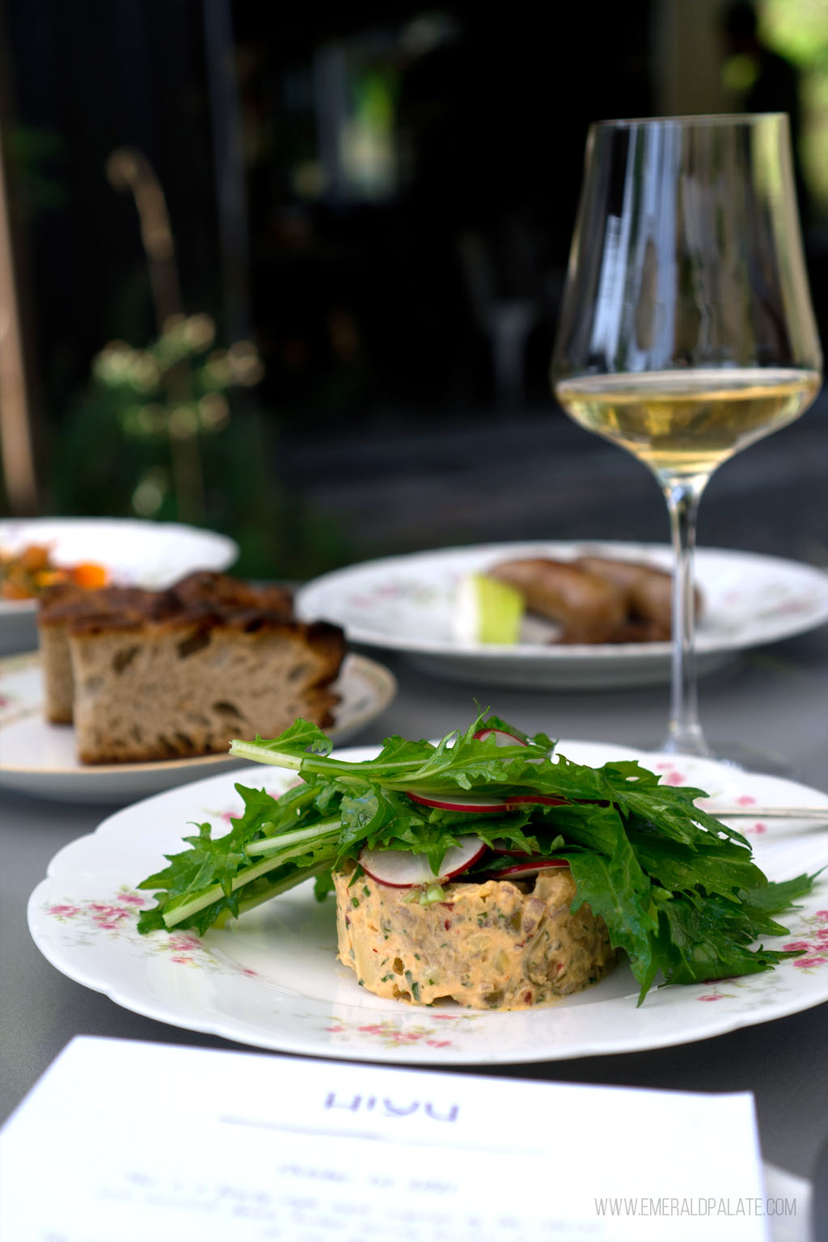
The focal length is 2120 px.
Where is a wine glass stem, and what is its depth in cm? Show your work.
Location: (684, 620)
Opposite edges: (684, 481), (686, 754)
Size in pixels = √((686 − 684)² + (754 − 481)²) = 273 px
True size ≈ 9.8 cm
Distance from the camera = focal length × true size ÷ size in pixels = 2120 × 9.8 ÷ 273 = 76.1 cm
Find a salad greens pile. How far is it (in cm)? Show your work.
Location: (596, 832)
Opposite edges: (199, 827), (809, 882)
Size in pixels = √((809 − 199)² + (882 − 827)²) = 612 px
True size ≈ 16.5 cm
Distance from the camera = focal length × true size ÷ size in pixels = 2120 × 16.5 ÷ 612 = 57.2 cm
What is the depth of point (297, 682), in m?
0.79
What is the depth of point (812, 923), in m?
0.58
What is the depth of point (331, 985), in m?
0.57
